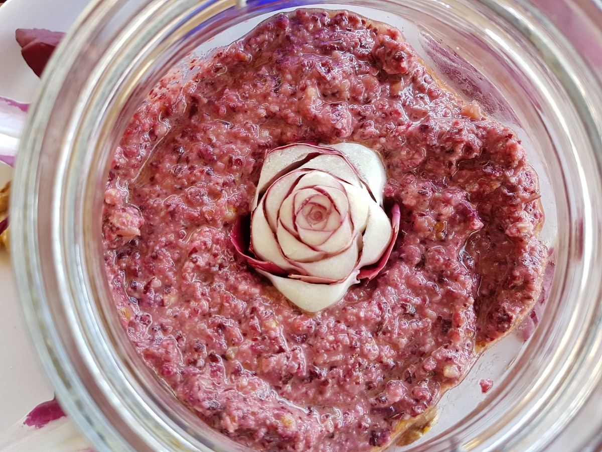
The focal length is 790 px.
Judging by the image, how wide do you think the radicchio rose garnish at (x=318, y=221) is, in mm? 31 millimetres.
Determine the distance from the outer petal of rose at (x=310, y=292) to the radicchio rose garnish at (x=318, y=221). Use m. 0.013 metres.
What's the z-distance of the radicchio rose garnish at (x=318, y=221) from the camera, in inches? 5.6 inches.
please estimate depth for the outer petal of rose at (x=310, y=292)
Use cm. 14.4 centimetres.
